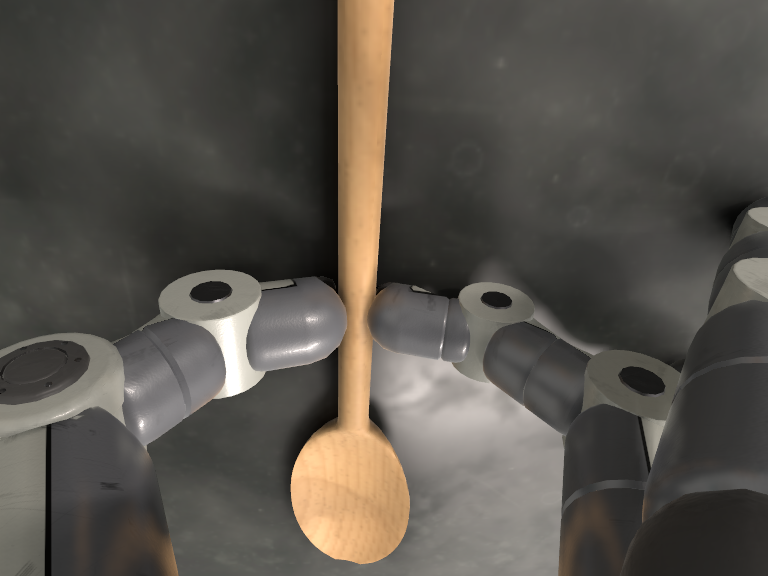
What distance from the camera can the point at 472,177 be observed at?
0.133 metres

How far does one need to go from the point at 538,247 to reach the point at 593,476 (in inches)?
2.99

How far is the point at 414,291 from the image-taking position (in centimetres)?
13.5

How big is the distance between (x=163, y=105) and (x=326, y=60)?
0.043 metres

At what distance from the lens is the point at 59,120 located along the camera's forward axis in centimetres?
11.9

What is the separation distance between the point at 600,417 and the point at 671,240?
0.078m

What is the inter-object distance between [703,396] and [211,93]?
0.120m

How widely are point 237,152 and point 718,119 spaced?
13.0 cm

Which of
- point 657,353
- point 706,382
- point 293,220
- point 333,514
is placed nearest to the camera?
point 706,382

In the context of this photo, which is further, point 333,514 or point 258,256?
point 333,514

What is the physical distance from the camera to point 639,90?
12.3 cm

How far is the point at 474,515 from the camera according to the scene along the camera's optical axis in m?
0.216

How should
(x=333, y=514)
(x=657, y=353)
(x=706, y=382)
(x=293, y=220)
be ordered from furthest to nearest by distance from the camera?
(x=333, y=514)
(x=657, y=353)
(x=293, y=220)
(x=706, y=382)

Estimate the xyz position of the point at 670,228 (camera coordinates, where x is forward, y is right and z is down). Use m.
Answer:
(0.145, 0.087, -0.018)

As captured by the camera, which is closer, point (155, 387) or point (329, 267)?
point (155, 387)

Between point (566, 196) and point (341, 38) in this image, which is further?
point (566, 196)

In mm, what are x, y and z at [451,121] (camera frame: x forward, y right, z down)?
(125, 18, -44)

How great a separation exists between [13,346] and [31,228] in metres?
0.050

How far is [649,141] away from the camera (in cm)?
13.0

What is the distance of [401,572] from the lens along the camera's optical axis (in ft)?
0.778

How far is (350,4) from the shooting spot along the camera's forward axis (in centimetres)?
9.8

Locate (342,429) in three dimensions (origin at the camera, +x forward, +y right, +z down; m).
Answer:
(0.166, -0.014, 0.049)

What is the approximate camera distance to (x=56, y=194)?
0.129m
